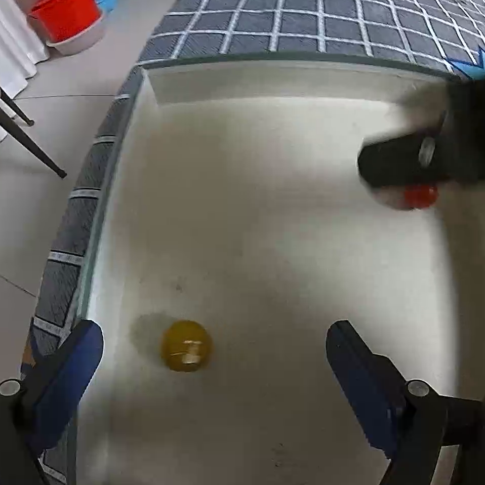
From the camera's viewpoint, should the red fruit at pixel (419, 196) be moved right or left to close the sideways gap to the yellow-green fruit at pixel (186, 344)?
Left

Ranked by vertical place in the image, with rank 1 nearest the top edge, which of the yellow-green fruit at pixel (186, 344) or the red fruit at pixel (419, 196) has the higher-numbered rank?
The yellow-green fruit

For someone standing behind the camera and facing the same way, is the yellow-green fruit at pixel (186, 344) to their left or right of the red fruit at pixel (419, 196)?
Left

